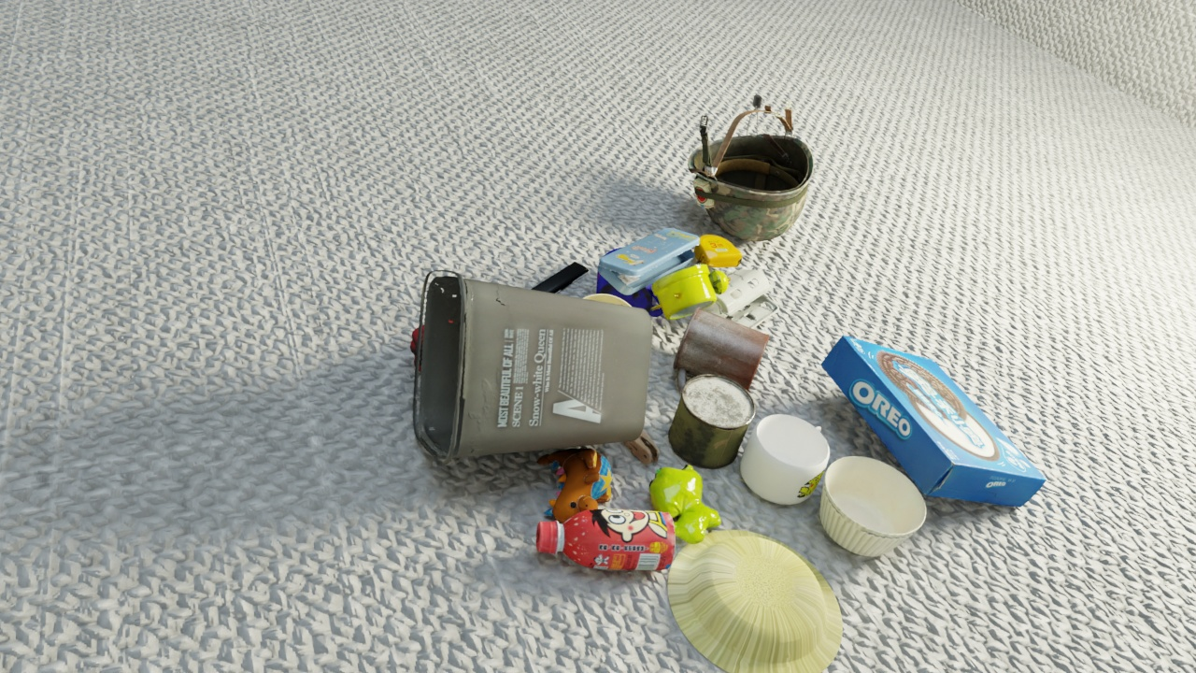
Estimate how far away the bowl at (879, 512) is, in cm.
97.4
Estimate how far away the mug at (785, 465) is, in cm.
101.9
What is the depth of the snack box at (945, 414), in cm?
108.5
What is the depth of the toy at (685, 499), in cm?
95.5
